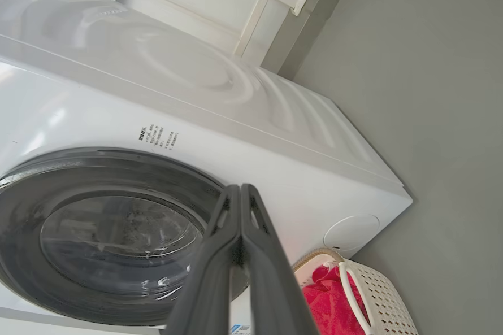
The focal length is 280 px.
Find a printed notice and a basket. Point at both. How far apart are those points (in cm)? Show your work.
Printed notice: pixel (157, 135), depth ≈ 36.5 cm
Basket: pixel (391, 330), depth ≈ 37.5 cm
Difference across the image ≈ 41.5 cm
Depth difference = 37.5 - 36.5 = 1.0 cm
Distance = √(difference across the image² + depth difference²) = √(41.5² + 1.0²) = 41.5 cm
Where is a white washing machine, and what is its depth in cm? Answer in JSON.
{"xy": [97, 120], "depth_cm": 34.6}
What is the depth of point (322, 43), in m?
1.006
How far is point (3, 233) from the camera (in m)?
0.400
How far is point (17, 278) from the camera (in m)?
0.463
